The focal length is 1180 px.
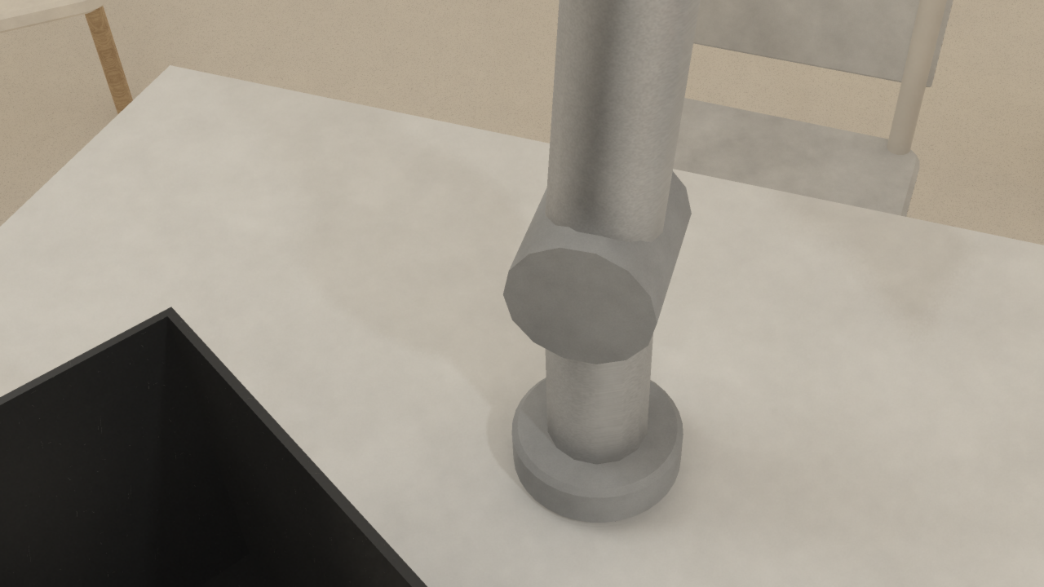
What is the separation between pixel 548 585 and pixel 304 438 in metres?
0.209

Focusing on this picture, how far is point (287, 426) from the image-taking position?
0.838 metres

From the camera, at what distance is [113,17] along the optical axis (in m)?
2.620

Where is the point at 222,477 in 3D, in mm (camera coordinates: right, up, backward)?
(-178, -109, -699)

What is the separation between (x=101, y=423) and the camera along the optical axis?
614 mm

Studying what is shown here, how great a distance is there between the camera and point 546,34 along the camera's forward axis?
8.236 feet

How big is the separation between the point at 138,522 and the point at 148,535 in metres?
0.015

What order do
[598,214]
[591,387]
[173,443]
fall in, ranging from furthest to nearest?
[591,387]
[173,443]
[598,214]

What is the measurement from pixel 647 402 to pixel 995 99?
5.927ft

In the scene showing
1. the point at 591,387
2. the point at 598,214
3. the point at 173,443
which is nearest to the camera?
the point at 598,214

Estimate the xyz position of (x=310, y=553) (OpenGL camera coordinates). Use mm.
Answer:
(-110, -135, -611)

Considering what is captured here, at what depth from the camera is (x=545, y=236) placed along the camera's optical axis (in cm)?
63.5

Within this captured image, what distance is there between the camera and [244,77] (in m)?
2.431

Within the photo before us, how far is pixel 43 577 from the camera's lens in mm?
646

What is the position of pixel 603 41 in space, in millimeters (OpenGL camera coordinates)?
(37, 116, -542)

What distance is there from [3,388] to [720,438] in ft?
1.727

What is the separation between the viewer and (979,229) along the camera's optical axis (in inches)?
79.55

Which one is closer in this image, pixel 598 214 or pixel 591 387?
pixel 598 214

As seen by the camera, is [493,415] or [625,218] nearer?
[625,218]

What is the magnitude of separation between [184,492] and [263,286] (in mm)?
286

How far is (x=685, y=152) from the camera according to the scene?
1.455m

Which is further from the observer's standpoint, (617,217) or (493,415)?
(493,415)

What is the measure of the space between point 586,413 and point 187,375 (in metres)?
0.241
